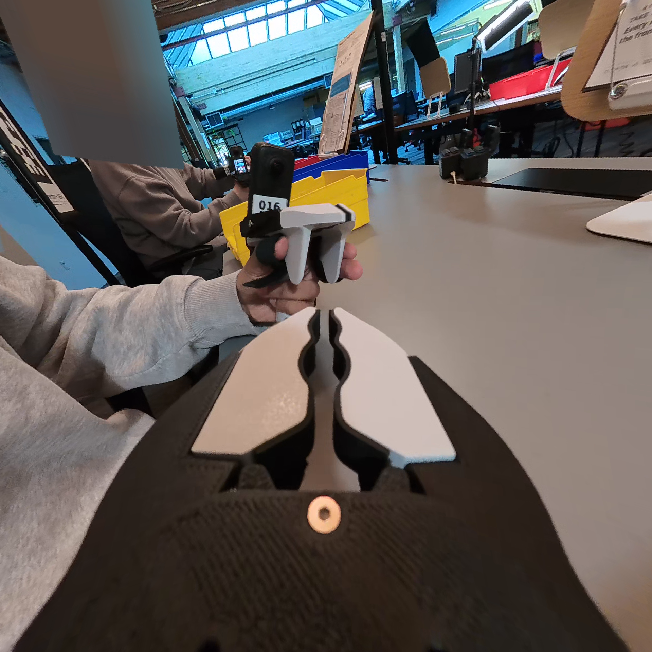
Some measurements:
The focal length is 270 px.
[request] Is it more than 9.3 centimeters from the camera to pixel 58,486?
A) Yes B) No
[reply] A) Yes
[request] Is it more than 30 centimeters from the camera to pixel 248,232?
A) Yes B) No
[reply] B) No
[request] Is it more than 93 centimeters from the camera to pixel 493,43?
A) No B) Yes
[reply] B) Yes
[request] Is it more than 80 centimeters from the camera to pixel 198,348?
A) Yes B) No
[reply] B) No
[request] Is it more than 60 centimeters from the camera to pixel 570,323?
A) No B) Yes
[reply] A) No
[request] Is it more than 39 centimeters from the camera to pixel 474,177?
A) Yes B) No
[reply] A) Yes
